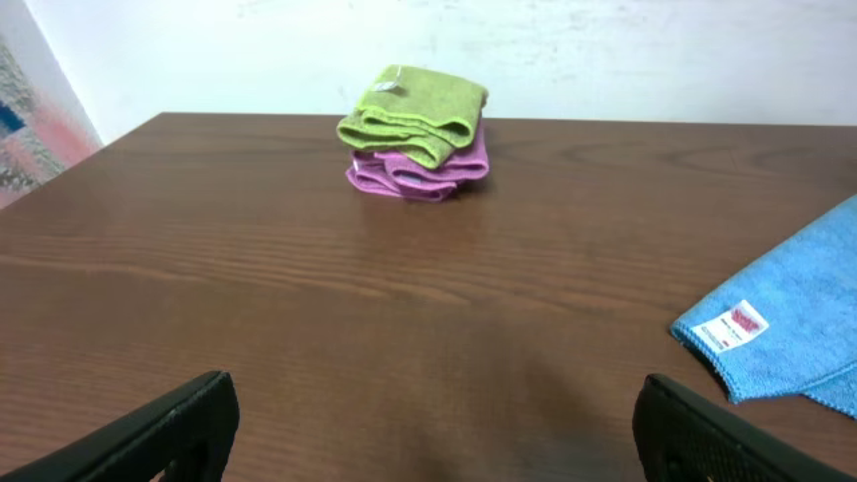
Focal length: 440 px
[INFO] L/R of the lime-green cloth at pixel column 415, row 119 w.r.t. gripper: left
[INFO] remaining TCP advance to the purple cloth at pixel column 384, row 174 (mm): 343
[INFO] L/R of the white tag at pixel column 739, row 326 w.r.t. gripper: right
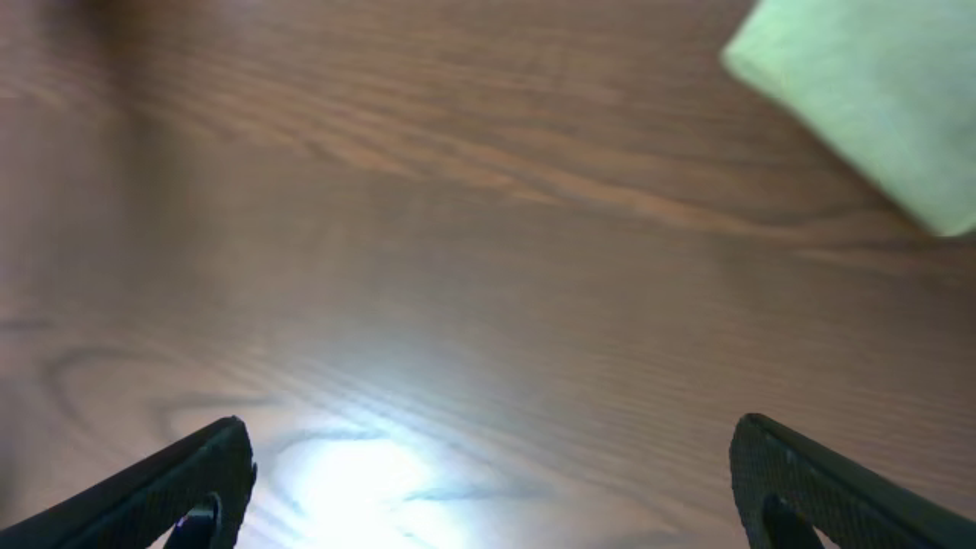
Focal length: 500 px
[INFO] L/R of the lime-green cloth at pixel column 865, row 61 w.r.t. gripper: right
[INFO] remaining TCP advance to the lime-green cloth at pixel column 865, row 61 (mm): 244
